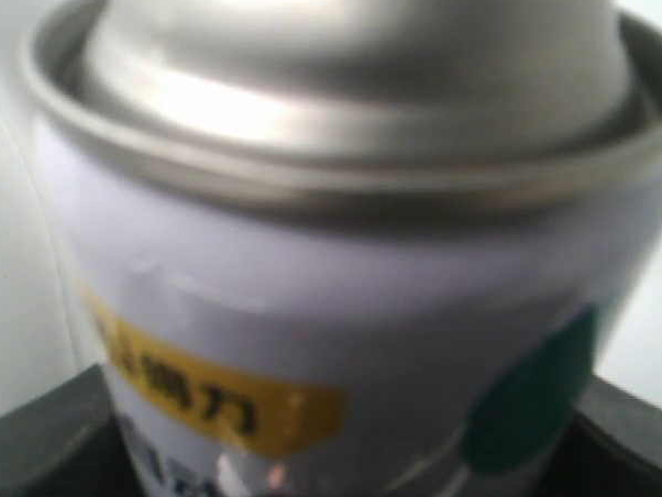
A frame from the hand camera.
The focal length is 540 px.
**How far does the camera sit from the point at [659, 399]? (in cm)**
The depth is 16.6 cm.

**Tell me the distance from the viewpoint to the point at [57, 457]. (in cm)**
The camera is 6.9 cm from the point at [57, 457].

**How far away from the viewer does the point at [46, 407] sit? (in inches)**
3.0 in.

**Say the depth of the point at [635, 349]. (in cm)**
Looks like 17.2 cm.

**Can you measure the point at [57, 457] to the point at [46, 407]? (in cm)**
Around 1.0 cm, point to point.

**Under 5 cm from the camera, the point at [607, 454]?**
no

